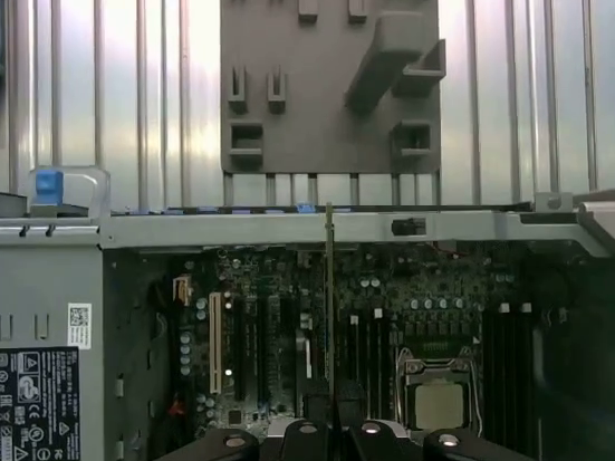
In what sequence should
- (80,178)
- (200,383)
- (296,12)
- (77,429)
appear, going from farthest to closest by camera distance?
(296,12) → (200,383) → (80,178) → (77,429)

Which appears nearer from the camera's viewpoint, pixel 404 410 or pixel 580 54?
pixel 404 410

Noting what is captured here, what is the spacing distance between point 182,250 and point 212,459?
217 millimetres

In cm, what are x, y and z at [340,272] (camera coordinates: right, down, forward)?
(3.0, 3.8, 40.1)

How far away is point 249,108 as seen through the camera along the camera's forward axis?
40.9cm

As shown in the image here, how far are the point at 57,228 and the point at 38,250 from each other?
16 mm

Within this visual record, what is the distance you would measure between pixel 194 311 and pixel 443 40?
32.1 cm

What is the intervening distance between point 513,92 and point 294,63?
0.709 ft

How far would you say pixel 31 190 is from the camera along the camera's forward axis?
10.47 inches

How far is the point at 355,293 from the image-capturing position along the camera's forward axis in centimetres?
40.1

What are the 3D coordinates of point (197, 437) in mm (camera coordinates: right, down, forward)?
(-96, 179, 380)

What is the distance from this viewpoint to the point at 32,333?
0.795ft

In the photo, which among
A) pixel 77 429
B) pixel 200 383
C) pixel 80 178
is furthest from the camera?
pixel 200 383

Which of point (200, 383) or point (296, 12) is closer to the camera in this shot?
point (200, 383)

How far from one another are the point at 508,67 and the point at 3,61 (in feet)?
1.57

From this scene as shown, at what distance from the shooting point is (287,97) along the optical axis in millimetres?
411

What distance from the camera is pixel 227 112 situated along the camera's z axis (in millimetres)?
408

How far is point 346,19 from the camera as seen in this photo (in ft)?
1.36

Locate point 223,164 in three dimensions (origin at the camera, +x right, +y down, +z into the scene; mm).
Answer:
(-78, -61, 410)

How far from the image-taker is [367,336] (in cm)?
39.8

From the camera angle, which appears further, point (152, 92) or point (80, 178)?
point (152, 92)

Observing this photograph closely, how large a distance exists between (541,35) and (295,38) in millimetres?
244

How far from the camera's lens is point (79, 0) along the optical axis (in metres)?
0.41
